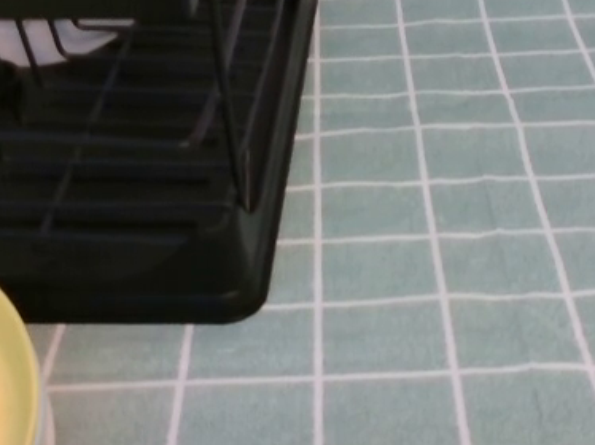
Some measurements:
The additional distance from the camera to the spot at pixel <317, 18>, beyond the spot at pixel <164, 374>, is 21 centimetres.
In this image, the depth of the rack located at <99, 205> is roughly 38 centimetres.
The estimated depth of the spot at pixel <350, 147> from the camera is 46 centimetres.
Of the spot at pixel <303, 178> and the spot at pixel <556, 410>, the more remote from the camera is the spot at pixel <303, 178>.
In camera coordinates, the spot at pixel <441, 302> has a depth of 38 centimetres.
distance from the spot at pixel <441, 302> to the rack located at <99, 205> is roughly 14 centimetres
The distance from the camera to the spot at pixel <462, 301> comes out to 38 centimetres.
